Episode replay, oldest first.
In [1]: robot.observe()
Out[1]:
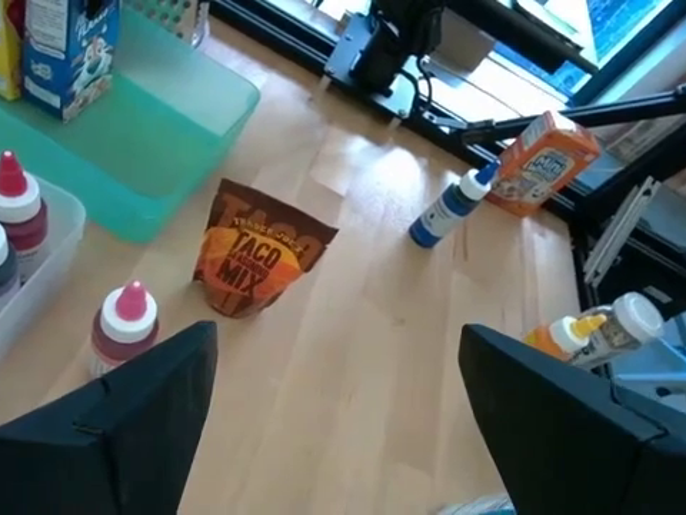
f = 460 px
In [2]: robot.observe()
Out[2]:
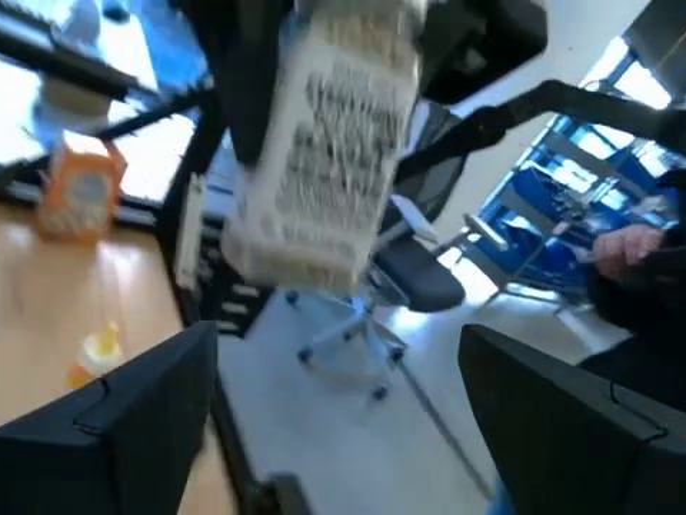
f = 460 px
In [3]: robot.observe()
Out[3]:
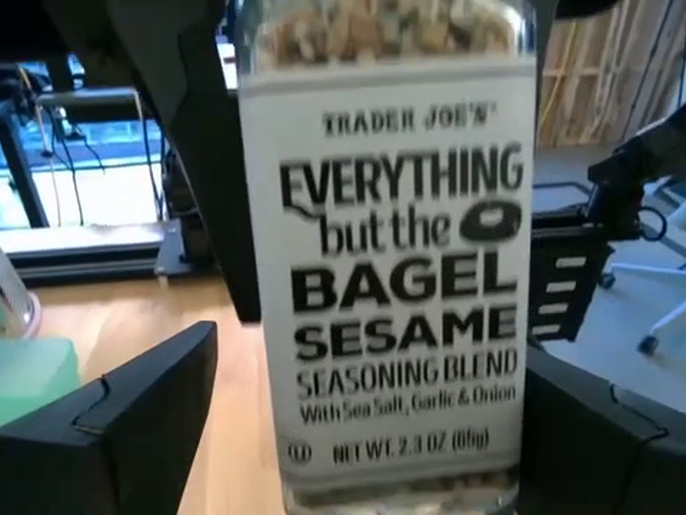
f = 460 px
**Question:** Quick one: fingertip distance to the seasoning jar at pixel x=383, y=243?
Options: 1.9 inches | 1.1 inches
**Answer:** 1.9 inches

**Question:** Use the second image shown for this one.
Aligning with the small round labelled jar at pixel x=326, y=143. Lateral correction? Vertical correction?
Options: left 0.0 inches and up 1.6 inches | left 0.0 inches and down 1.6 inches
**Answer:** left 0.0 inches and up 1.6 inches

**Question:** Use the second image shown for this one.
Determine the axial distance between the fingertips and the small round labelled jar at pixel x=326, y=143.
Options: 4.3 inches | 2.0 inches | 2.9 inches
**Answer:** 2.0 inches

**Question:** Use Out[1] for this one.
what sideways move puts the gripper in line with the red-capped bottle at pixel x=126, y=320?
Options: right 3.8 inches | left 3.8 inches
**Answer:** left 3.8 inches

